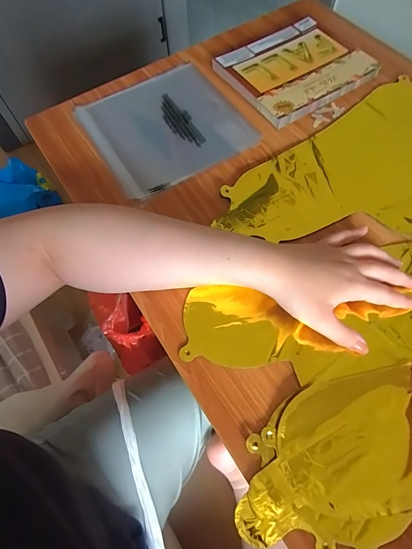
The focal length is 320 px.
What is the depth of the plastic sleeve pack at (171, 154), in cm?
45.9
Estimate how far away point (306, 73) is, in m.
0.476
